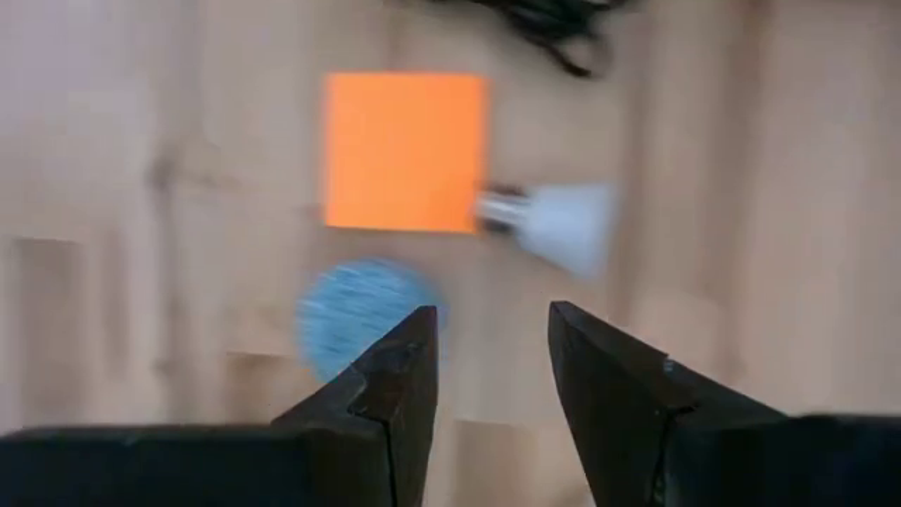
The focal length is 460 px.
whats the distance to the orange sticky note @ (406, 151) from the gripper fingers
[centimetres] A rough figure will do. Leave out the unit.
14
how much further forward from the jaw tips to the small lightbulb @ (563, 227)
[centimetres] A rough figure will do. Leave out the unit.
8
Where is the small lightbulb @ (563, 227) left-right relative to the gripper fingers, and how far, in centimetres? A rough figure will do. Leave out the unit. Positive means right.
4
